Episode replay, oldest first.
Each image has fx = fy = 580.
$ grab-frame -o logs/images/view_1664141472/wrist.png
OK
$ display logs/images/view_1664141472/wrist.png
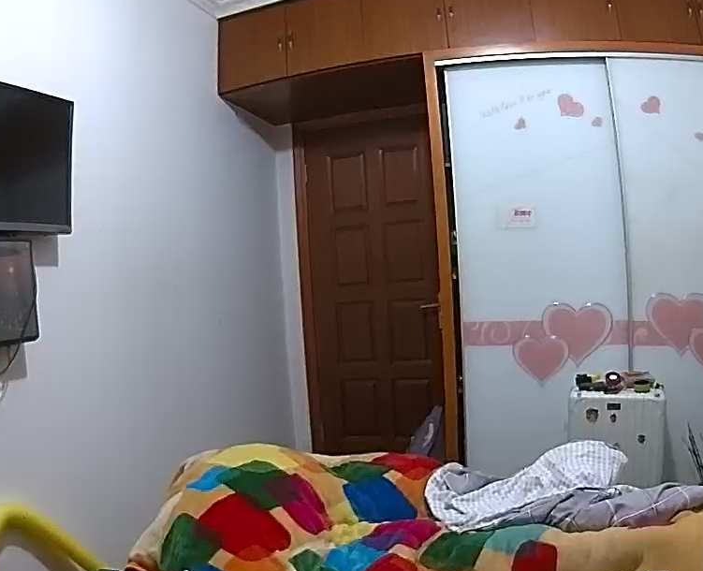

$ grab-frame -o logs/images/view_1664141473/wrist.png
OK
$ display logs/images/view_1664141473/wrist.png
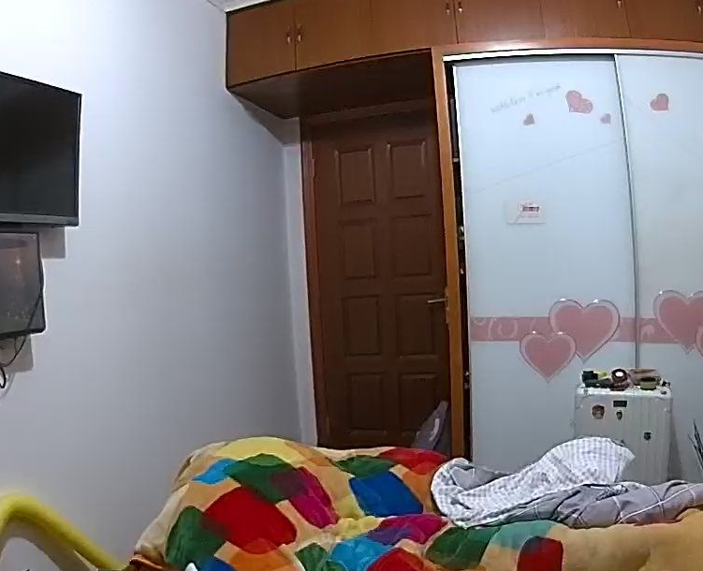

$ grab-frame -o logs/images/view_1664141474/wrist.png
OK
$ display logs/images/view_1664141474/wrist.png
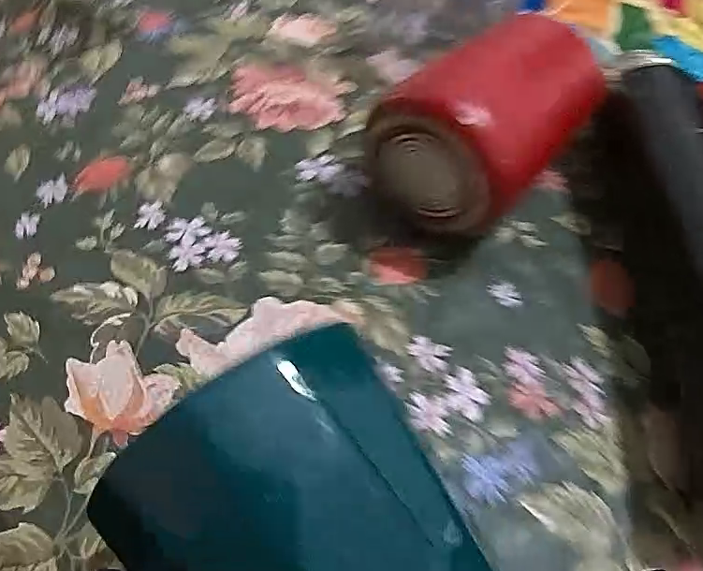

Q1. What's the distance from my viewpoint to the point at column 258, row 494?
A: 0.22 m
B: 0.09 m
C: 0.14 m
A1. B: 0.09 m

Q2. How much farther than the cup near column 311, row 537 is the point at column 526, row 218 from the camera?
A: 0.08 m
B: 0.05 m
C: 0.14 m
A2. C: 0.14 m

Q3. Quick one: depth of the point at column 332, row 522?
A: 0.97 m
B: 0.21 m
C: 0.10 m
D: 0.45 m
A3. C: 0.10 m

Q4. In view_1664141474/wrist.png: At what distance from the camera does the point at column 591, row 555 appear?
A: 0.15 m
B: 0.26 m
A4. A: 0.15 m

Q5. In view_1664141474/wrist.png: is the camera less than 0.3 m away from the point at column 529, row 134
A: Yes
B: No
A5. A: Yes

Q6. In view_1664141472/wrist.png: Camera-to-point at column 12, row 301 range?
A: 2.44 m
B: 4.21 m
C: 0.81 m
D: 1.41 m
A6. D: 1.41 m

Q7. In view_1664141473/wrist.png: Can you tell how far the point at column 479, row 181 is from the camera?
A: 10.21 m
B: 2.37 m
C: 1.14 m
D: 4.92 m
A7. B: 2.37 m

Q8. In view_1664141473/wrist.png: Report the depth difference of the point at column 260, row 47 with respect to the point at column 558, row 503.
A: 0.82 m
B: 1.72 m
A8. B: 1.72 m

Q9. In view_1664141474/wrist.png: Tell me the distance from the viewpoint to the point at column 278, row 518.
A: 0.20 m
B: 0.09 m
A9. B: 0.09 m

